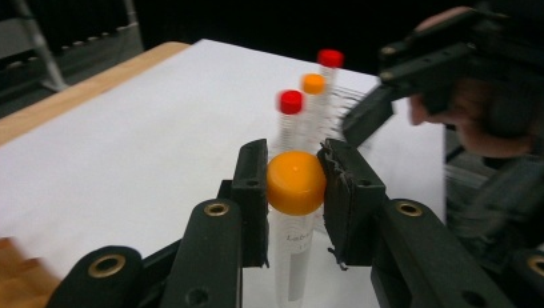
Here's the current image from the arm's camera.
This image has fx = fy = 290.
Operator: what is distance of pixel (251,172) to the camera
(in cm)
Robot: I'd estimate 8.0 cm.
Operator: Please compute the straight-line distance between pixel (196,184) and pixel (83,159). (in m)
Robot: About 0.145 m apart.
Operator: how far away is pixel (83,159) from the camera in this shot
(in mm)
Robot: Approximately 339 mm.
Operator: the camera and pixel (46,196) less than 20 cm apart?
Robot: No
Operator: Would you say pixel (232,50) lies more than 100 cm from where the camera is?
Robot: No
